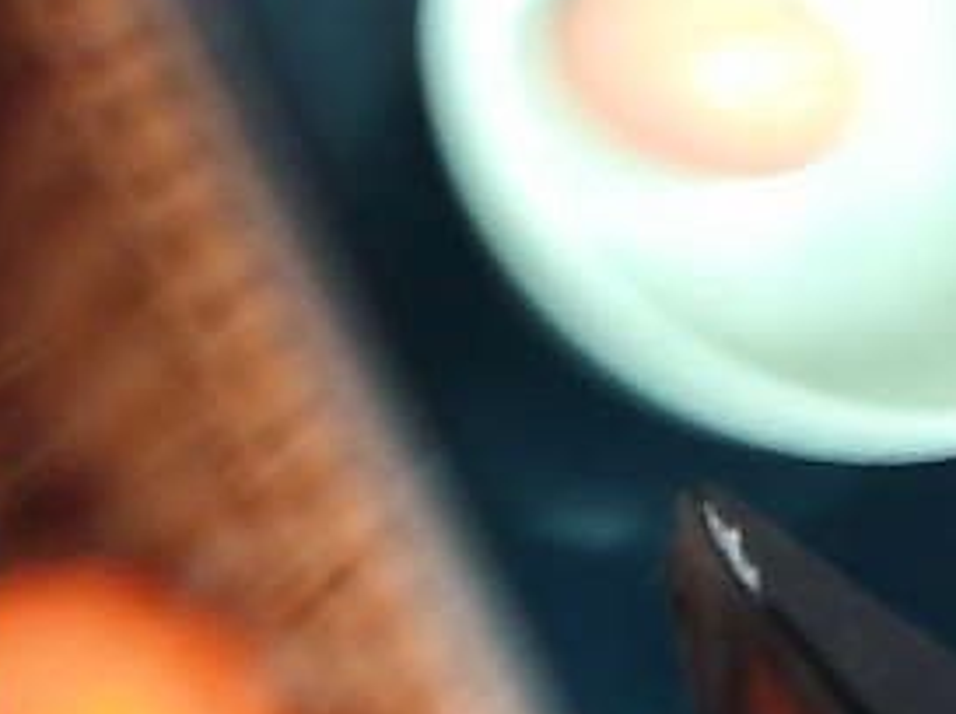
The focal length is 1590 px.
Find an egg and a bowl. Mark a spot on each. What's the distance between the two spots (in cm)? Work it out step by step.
Egg: at (695, 61), depth ≈ 32.3 cm
Bowl: at (919, 295), depth ≈ 30.2 cm
Gap across the image ≈ 5.9 cm
Depth gap = 32.3 - 30.2 = 2.1 cm
Straight-line distance = √(gap across the image² + depth gap²) = √(5.9² + 2.1²) = 6.3 cm
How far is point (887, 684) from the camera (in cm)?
9.5
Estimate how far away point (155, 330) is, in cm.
25.0
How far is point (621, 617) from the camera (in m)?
0.294
